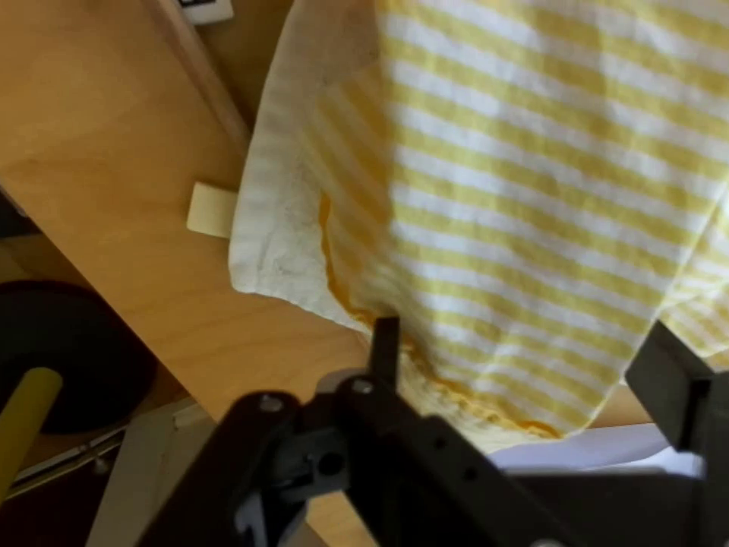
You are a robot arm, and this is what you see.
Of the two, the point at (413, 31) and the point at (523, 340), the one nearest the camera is the point at (413, 31).
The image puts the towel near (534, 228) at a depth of 12.6 cm.
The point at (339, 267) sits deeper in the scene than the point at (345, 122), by 2.1 cm.
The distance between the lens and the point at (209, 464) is 9.9 cm.
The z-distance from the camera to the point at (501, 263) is 13.3 cm.
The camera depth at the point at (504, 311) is 13.9 cm.
